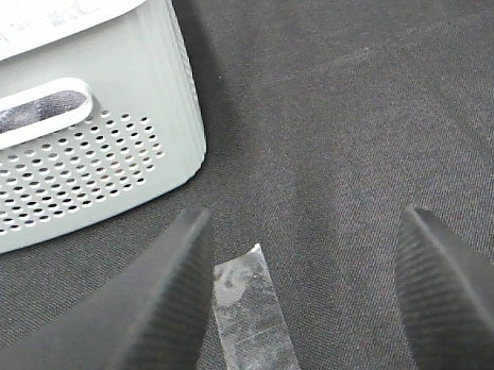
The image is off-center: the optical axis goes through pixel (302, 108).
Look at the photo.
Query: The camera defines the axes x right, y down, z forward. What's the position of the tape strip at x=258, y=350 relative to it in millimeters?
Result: (-30, 163, 357)
